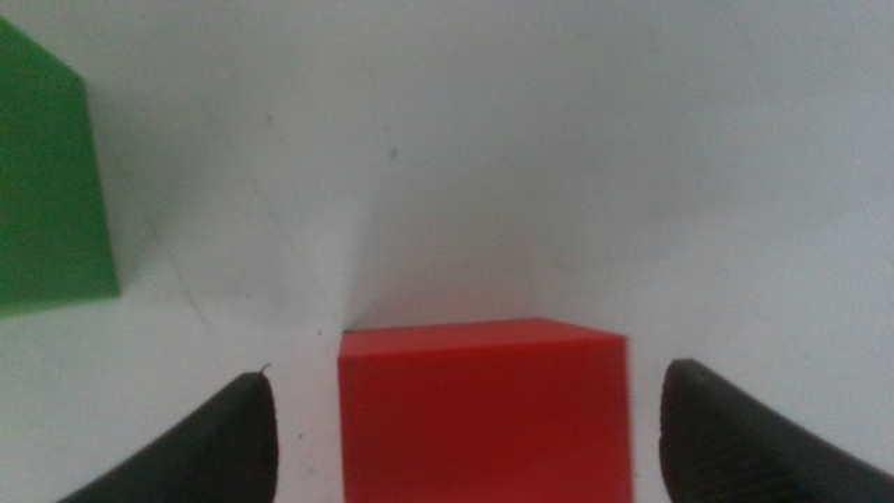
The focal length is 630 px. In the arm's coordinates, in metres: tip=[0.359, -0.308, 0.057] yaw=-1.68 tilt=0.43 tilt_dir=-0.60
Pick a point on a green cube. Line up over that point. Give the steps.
Green cube: at (49, 182)
Going straight down, the gripper lands at: (467, 416)
Offset right in the picture ~ -0.078 m
Offset up in the picture ~ 0.048 m
Picture right, in the arm's axes = (cos(yaw), sin(yaw)) = (cos(-1.68), sin(-1.68)) = (-0.109, -0.994)
Picture up, in the arm's axes = (-sin(yaw), cos(yaw)) = (0.994, -0.109)
Move = offset right * picture right + offset up * picture up = -0.078 * (-0.109, -0.994) + 0.048 * (0.994, -0.109) = (0.056, 0.072) m
Goal = tip + move = (0.359, -0.308) + (0.056, 0.072) = (0.415, -0.236) m
Length of the move = sqrt(0.056**2 + 0.072**2) = 0.091 m
Lined up to begin with (within 0.02 m)? 0.091 >= 0.02, so no
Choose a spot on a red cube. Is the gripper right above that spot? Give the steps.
Red cube: at (482, 412)
Going straight down, the gripper lands at: (467, 416)
Offset right in the picture ~ 0.000 m
Offset up in the picture ~ 0.003 m
Picture right, in the arm's axes = (cos(yaw), sin(yaw)) = (cos(-1.68), sin(-1.68)) = (-0.109, -0.994)
Picture up, in the arm's axes = (-sin(yaw), cos(yaw)) = (0.994, -0.109)
Move = offset right * picture right + offset up * picture up = 0.000 * (-0.109, -0.994) + 0.003 * (0.994, -0.109) = (0.003, 0.000) m
Goal = tip + move = (0.359, -0.308) + (0.003, 0.000) = (0.362, -0.308) m
Length of the move = sqrt(0.003**2 + 0.000**2) = 0.003 m
Lined up (within 0.02 m)? 0.003 < 0.02, so yes
